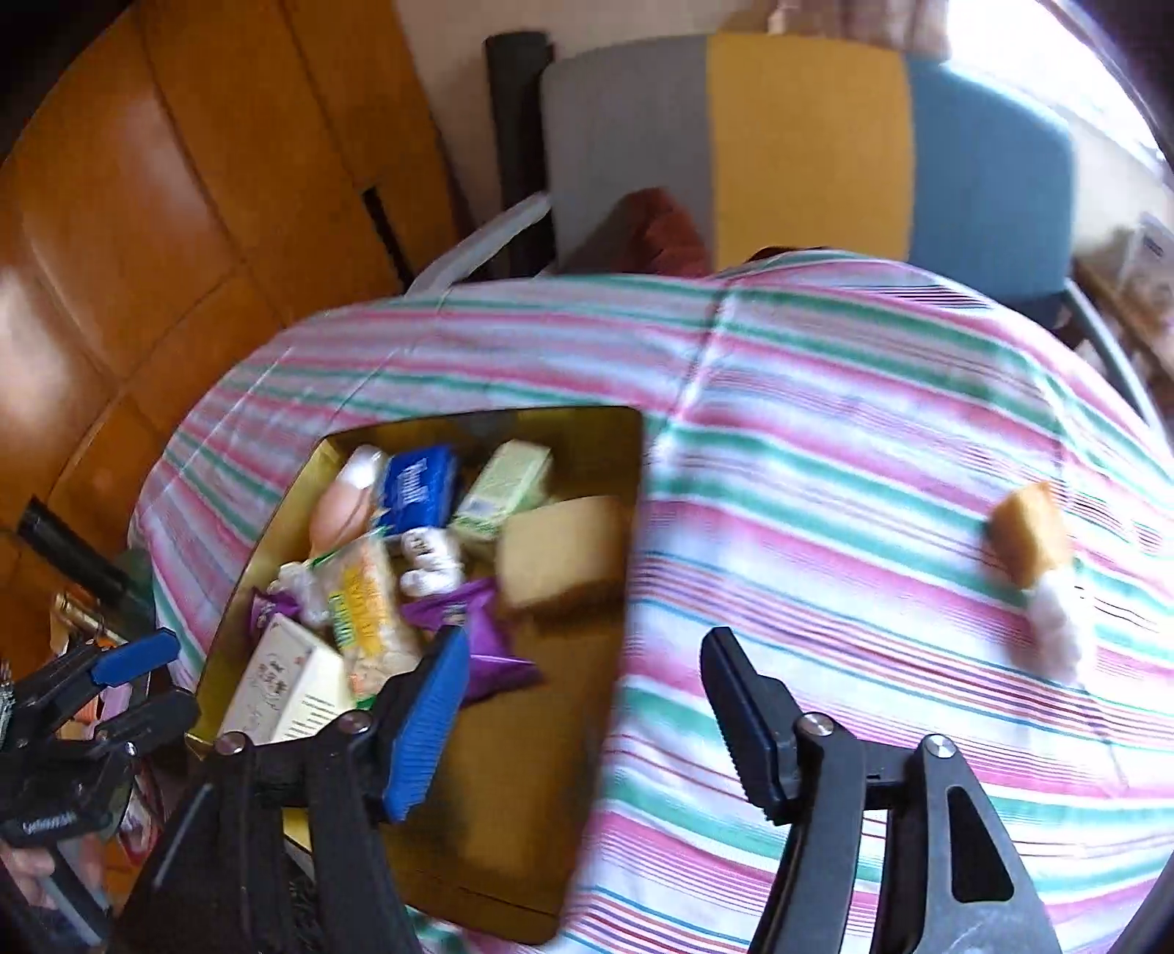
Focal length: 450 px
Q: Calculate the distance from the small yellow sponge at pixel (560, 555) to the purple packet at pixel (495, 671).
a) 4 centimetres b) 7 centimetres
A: b)
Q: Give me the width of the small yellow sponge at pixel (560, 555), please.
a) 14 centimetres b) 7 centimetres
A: b)
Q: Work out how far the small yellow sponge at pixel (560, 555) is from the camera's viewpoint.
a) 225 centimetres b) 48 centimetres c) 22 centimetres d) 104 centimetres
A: c)
